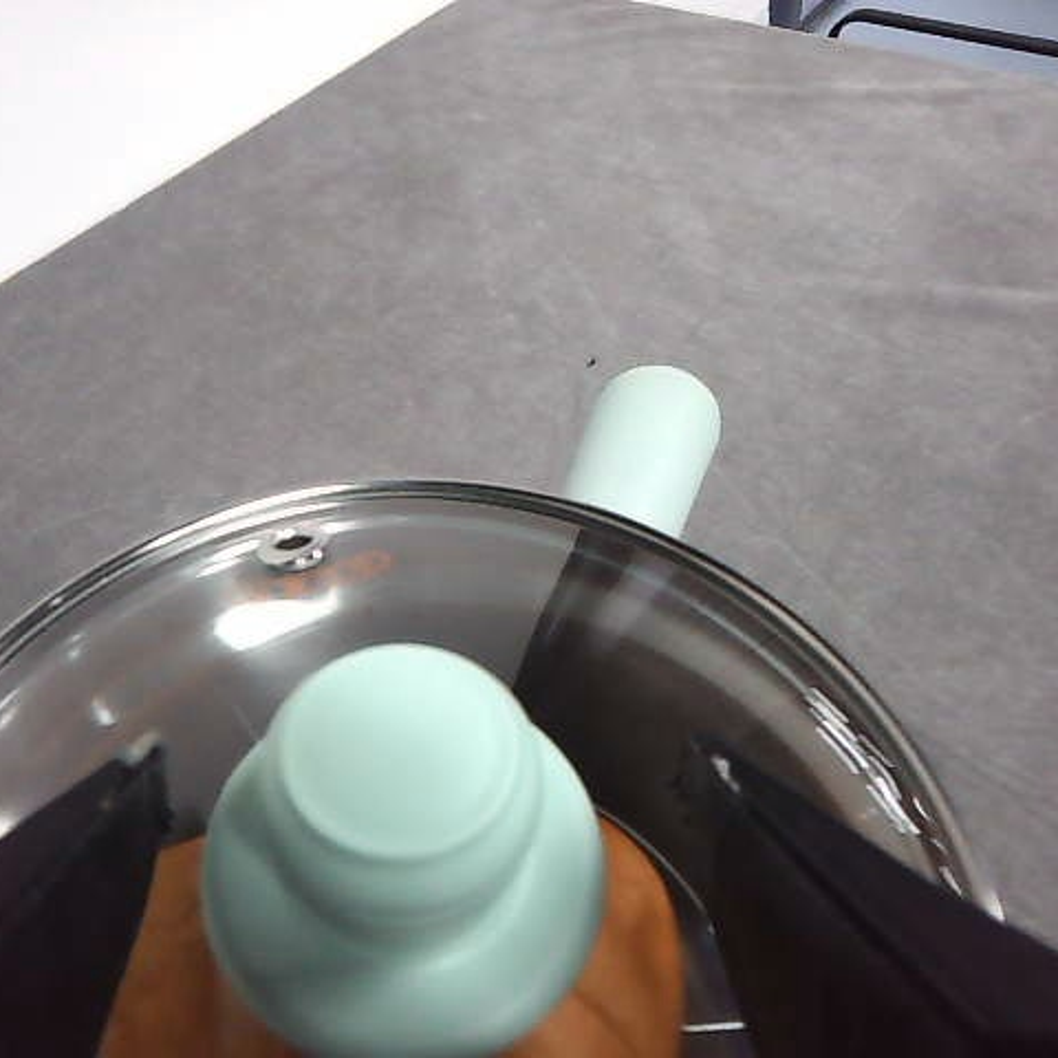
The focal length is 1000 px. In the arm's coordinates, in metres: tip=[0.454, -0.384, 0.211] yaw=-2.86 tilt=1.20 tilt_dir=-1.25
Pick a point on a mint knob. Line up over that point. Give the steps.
Mint knob: at (406, 849)
Spot straight below the gripper: (432, 770)
Gap right in the picture ≈ -0.002 m
Gap up in the picture ≈ -0.016 m
Picture right, in the arm's axes = (cos(yaw), sin(yaw)) = (cos(-2.86), sin(-2.86)) = (-0.961, -0.278)
Picture up, in the arm's axes = (-sin(yaw), cos(yaw)) = (0.278, -0.961)
Move = gap right * picture right + gap up * picture up = -0.002 * (-0.961, -0.278) + (-0.016) * (0.278, -0.961) = (-0.003, 0.016) m
Target = tip + move = (0.454, -0.384) + (-0.003, 0.016) = (0.451, -0.368) m
Distance to move = sqrt((-0.003)^2 + 0.016^2) = 0.016 m
Lined up to begin with (within 0.02 m)? 0.016 < 0.02, so yes
